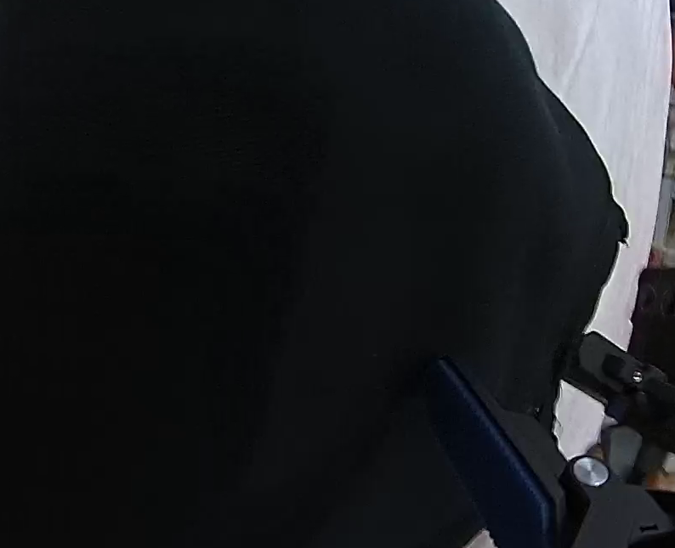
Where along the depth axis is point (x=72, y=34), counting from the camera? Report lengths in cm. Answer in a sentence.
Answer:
Its depth is about 7.6 cm.
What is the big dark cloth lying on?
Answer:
The dark cloth is on a pale, whitish surface.
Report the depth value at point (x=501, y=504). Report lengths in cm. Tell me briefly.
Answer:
Looks like 9.5 cm.
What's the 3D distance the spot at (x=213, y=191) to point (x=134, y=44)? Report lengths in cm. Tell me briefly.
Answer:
Around 3.1 cm.
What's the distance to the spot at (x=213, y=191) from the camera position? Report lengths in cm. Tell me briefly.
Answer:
Estimated at 9.3 cm.
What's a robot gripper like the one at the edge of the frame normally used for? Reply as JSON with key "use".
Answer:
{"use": "grasping and holding objects"}
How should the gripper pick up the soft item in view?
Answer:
Pinch a fold or edge of the fabric and lift slowly so it doesn't slip or snag.
